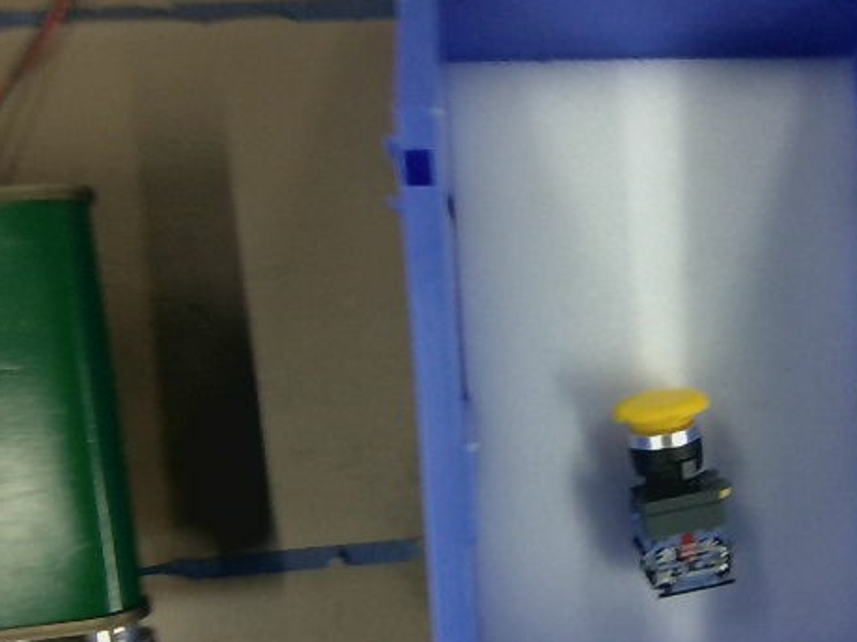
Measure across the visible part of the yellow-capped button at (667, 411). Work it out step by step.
Actual size: about 3.4 cm
Endpoints: (615, 411), (702, 411)
Size in pixels = 702 - 615 = 87 px
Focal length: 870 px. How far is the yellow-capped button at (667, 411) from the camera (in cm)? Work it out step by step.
Depth = focal length * actual size / size in pixels = 870 * 3.4 / 87 = 34.0 cm
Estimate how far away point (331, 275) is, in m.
0.383
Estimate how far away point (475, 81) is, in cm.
35.2
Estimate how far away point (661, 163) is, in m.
0.361
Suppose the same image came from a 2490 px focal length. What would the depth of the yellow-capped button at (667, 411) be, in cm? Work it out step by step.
Depth = focal length * actual size / size in pixels = 2490 * 3.4 / 87 = 97.3 cm
